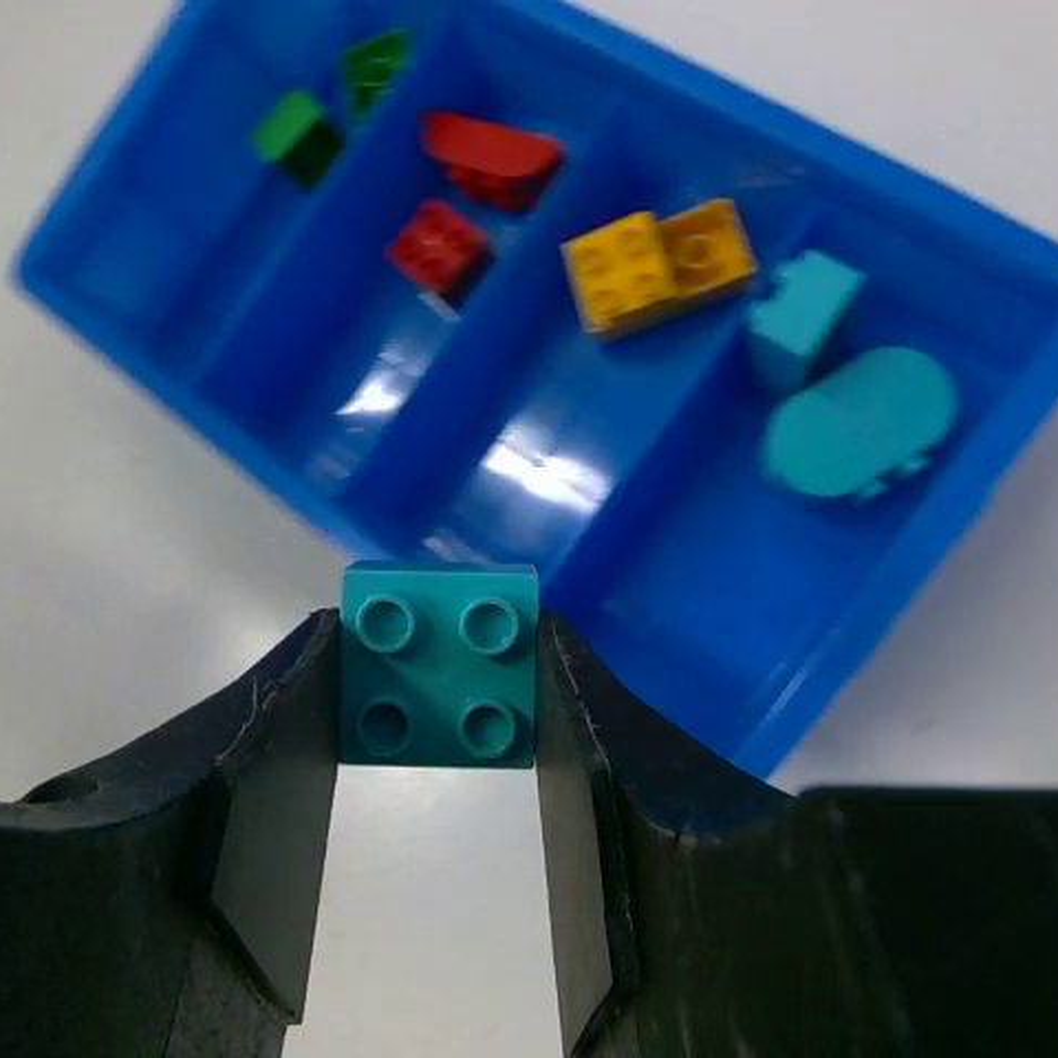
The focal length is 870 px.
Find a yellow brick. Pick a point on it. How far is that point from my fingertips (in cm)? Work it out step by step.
Where the fingertips would meet: at (438, 632), depth ≈ 14.9 cm
Yellow brick: at (620, 274), depth ≈ 31.7 cm
Ahead = object depth − fingertip depth = 31.7 − 14.9 = 16.8 cm
Right of the fingertips ≈ 6.1 cm
Down from the fingertips ≈ -11.0 cm
Total distance = √(ahead² + right² + down²) = √(16.8² + 6.1² + (-11.0)²) = 21.0 cm
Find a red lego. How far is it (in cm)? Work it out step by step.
Pixel: (503, 166)
Opposite edges: (476, 202), (496, 127)
Span in pixels = √((496 − 476)² + (202 − 127)²) = 78 px
Physical span ≈ 3.1 cm
Distance = focal length × physical span ÷ span in pixels = 870 × 3.1 ÷ 78 = 34.6 cm
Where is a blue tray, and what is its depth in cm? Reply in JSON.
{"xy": [483, 435], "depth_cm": 37.0}
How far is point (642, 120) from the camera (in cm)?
31.4
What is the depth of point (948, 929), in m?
0.03
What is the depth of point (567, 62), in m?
0.31
